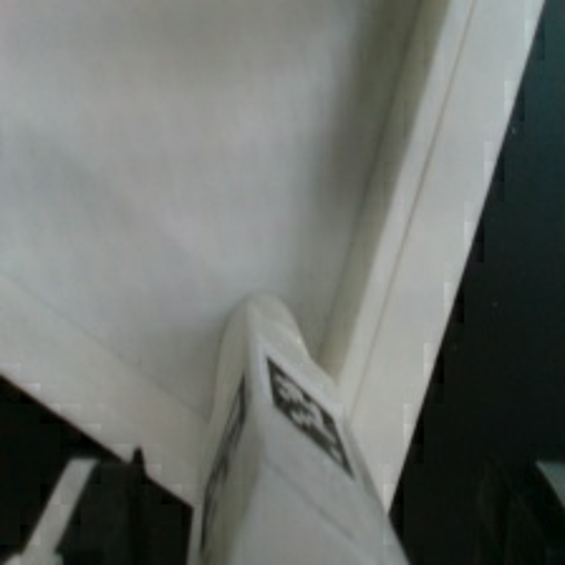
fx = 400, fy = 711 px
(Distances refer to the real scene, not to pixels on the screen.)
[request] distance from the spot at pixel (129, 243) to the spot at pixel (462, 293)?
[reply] approx 5.1 inches
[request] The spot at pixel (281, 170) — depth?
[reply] Around 5.8 inches.
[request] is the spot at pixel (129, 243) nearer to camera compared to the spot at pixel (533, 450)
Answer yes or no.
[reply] yes
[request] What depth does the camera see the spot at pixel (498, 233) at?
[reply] Its depth is about 6.3 inches.
